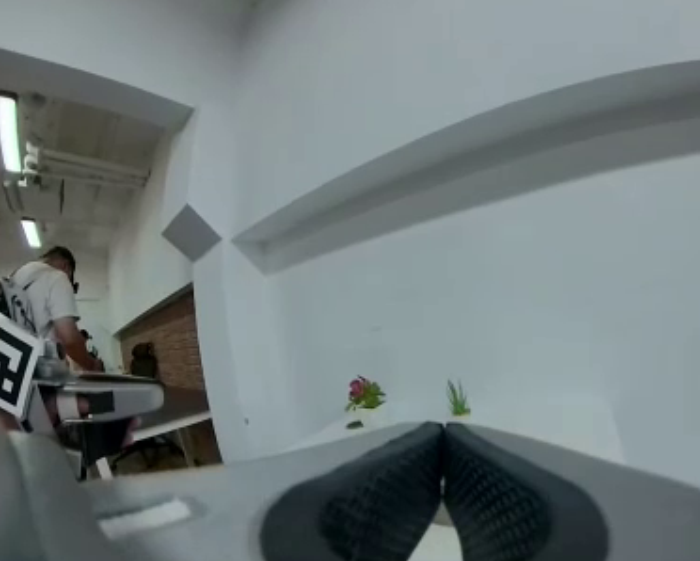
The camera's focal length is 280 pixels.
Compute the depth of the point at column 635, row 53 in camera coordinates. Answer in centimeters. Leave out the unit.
28.9
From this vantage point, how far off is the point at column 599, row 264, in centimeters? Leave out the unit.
47.8
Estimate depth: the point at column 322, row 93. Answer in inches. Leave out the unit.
35.4
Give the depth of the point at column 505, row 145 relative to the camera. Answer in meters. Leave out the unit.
0.637
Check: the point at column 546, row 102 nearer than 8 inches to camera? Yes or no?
no
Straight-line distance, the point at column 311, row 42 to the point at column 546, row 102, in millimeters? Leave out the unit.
981
